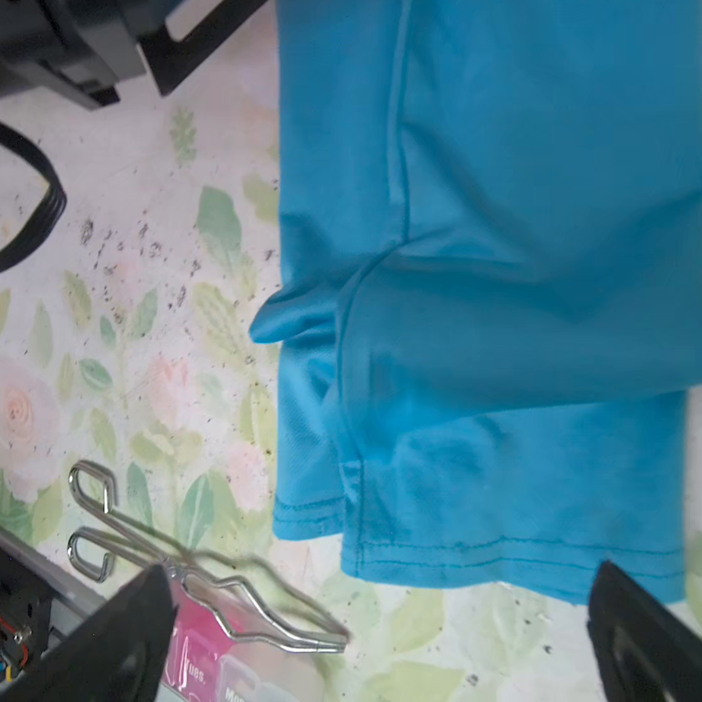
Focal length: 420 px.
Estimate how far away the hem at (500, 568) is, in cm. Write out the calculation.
Physical size ≈ 13.6 cm
Edges: (342, 561), (684, 578)
Apparent size = √((684 - 342)² + (578 - 561)²) = 342 px
Depth = focal length × physical size / apparent size = 420 × 13.6 / 342 = 16.7 cm
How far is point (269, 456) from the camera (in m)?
0.243
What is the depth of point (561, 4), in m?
0.170
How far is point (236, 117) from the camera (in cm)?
24.1
